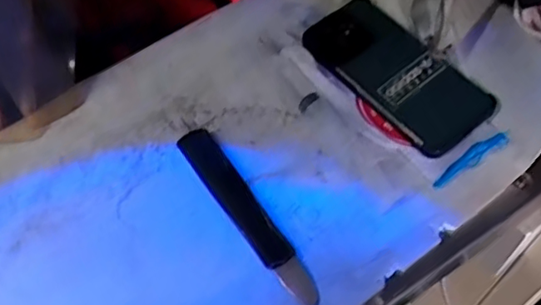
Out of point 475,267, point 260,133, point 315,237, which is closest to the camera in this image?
point 315,237

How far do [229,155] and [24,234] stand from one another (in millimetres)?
168

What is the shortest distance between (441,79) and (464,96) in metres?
0.025

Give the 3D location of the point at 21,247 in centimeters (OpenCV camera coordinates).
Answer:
(-18.5, 7.0, 46.0)

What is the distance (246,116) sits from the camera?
53.5cm

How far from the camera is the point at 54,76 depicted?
0.526 m

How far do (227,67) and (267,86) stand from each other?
0.041m

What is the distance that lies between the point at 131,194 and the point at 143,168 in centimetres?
2.5

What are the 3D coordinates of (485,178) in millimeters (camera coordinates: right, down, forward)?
(176, 21, 513)

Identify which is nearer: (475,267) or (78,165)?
(78,165)

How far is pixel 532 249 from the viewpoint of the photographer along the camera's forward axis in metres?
0.666

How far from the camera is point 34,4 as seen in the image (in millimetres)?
499

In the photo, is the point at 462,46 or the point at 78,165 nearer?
the point at 78,165

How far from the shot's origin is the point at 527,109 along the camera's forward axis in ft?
1.626

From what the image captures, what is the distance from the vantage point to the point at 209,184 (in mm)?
484

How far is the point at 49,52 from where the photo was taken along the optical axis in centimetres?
51.8

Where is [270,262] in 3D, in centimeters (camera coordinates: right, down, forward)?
(0.0, 8.0, 45.1)

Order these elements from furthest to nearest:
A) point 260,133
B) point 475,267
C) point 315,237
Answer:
point 475,267
point 260,133
point 315,237

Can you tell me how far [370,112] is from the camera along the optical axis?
0.530 m

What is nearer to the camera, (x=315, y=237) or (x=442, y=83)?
(x=315, y=237)

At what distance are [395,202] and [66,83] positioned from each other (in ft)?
0.962

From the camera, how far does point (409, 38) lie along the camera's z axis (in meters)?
0.554

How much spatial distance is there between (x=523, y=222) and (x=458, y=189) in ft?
0.439
